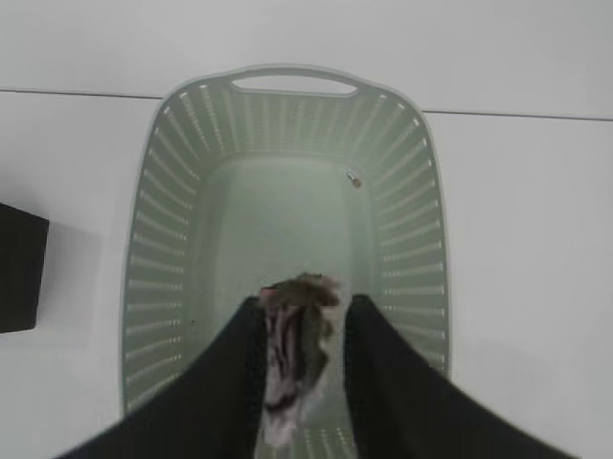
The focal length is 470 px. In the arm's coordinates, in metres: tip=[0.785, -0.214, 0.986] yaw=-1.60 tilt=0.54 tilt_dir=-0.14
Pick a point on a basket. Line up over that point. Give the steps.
Basket: at (269, 184)
Where the gripper would land: (278, 279)
Gap right in the picture ≈ -0.007 m
Gap up in the picture ≈ 0.067 m
Picture right, in the arm's axes = (cos(yaw), sin(yaw)) = (cos(-1.60), sin(-1.60)) = (-0.029, -1.000)
Picture up, in the arm's axes = (-sin(yaw), cos(yaw)) = (1.000, -0.029)
Move = gap right × picture right + gap up × picture up = -0.007 × (-0.029, -1.000) + 0.067 × (1.000, -0.029) = (0.067, 0.005) m
New position = tip + move = (0.785, -0.214) + (0.067, 0.005) = (0.852, -0.209) m
Length of the move = √(0.067² + 0.005²) = 0.067 m
Already lined up (within 0.02 m)? 0.067 ≥ 0.02, so no
